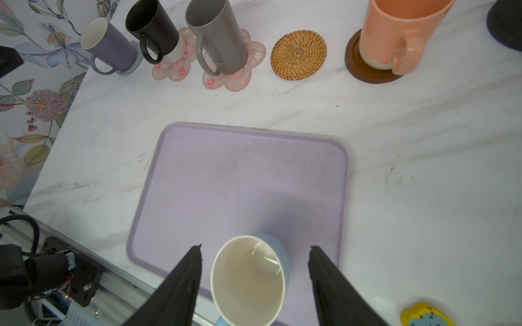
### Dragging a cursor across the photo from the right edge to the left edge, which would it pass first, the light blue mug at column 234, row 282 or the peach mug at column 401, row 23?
The peach mug.

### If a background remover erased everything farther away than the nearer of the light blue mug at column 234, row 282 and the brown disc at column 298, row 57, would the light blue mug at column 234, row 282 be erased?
No.

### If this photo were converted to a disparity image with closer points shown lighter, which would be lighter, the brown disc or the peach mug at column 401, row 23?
The peach mug.

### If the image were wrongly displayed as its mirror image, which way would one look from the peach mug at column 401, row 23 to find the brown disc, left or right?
Right.

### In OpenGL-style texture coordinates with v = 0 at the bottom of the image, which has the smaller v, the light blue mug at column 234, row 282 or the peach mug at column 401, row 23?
The light blue mug.

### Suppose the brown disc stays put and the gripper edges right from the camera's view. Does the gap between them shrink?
Yes.

